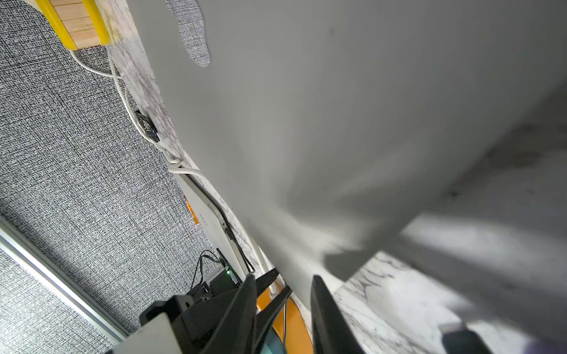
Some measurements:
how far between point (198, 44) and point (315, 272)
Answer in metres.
0.127
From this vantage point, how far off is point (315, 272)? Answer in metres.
0.130
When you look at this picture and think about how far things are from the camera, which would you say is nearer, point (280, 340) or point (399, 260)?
point (399, 260)
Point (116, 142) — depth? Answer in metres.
0.621
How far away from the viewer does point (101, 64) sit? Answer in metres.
0.549
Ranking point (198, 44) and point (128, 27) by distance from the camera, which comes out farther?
point (128, 27)
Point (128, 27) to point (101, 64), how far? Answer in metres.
0.455
